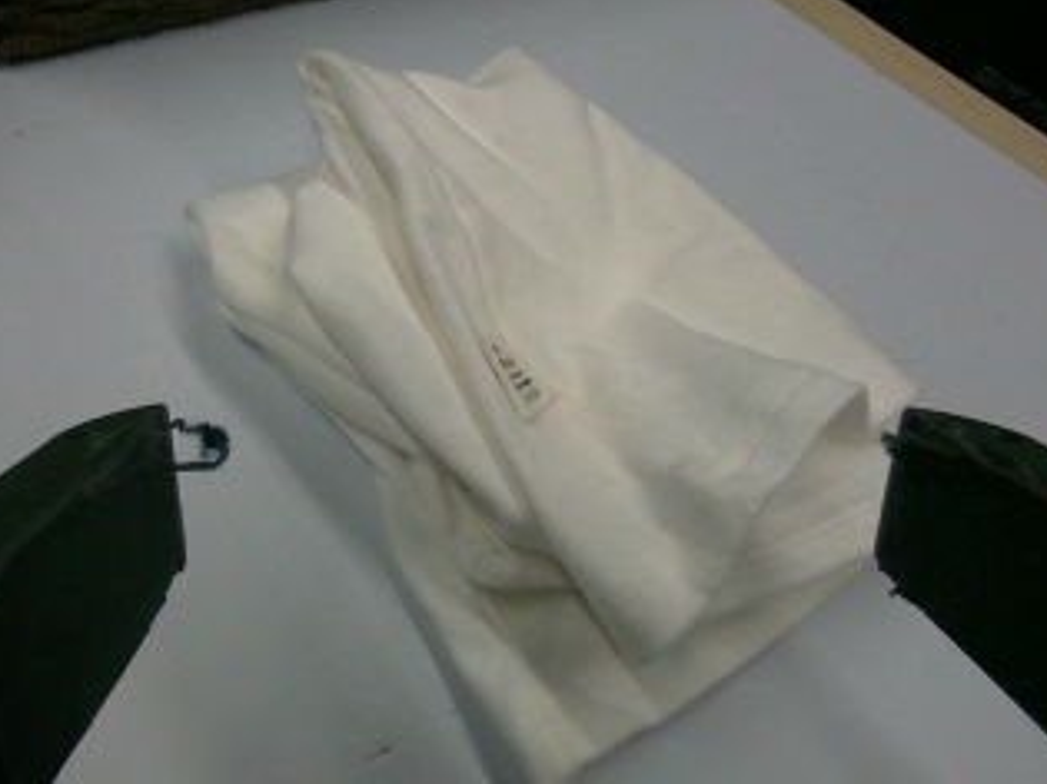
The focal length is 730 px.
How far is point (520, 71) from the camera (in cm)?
23.6
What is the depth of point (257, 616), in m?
0.167
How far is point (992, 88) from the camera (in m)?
1.534
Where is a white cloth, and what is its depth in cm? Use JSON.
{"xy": [633, 496], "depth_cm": 15.4}
